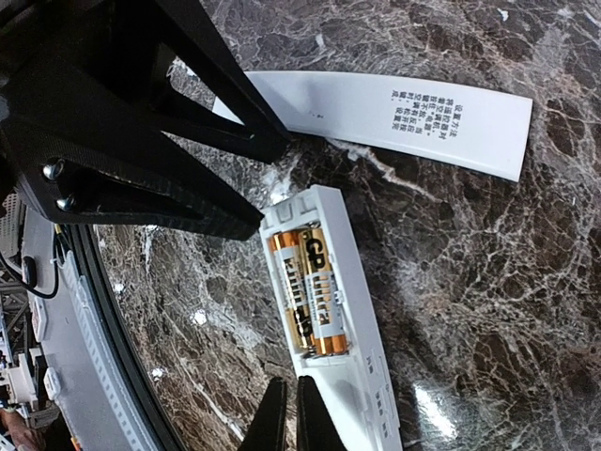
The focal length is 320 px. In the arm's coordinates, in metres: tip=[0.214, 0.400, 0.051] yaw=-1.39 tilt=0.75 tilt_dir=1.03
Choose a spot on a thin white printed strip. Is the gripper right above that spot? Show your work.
Thin white printed strip: at (470, 127)
Spot straight below the gripper: (319, 372)
Offset right in the picture ≈ 0.051 m
Offset up in the picture ≈ 0.083 m
Picture right, in the arm's axes = (cos(yaw), sin(yaw)) = (cos(-1.39), sin(-1.39)) = (0.180, -0.984)
Picture up, in the arm's axes = (-sin(yaw), cos(yaw)) = (0.984, 0.180)
Move = offset right × picture right + offset up × picture up = 0.051 × (0.180, -0.984) + 0.083 × (0.984, 0.180) = (0.091, -0.035) m
Target = tip + move = (0.214, 0.400) + (0.091, -0.035) = (0.305, 0.365) m
Length of the move = √(0.091² + (-0.035)²) = 0.097 m
Lined up (within 0.02 m)? 0.097 ≥ 0.02, so no
